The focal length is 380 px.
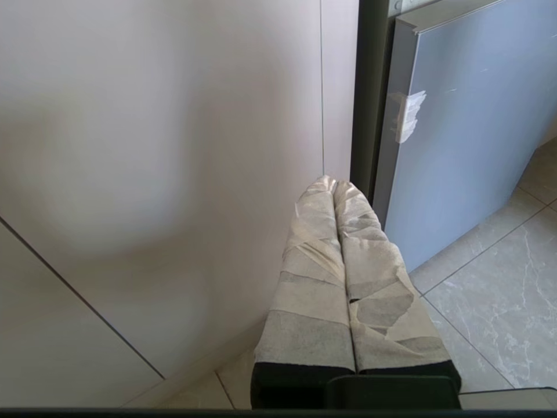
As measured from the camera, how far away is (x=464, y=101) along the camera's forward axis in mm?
683

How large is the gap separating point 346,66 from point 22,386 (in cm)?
72.7

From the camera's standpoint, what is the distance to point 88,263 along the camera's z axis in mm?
542

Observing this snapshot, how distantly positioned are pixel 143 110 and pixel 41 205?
162 millimetres

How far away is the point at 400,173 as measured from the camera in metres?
0.72

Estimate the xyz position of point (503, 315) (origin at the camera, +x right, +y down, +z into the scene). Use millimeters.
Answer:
(642, 304, 1040)

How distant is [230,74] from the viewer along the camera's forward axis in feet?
1.59

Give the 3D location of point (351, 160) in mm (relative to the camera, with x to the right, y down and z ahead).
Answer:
(154, -103, 798)

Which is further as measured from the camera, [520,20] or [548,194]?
[548,194]

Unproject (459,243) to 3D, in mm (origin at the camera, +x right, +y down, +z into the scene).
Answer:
(590, 112, 1204)

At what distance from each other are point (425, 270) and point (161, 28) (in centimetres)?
101.9

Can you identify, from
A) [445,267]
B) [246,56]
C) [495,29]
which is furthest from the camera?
[445,267]

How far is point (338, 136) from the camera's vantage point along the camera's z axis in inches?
27.13

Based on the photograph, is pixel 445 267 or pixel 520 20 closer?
pixel 520 20

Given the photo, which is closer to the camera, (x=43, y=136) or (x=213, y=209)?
(x=43, y=136)

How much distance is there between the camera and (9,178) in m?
0.41

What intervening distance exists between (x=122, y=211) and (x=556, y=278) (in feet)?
3.98

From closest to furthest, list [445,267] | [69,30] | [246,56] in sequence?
[69,30]
[246,56]
[445,267]

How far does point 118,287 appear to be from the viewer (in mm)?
606

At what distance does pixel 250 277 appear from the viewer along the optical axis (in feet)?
2.68

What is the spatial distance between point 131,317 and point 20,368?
0.554ft

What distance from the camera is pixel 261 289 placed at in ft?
2.88

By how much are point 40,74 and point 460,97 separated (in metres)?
0.63
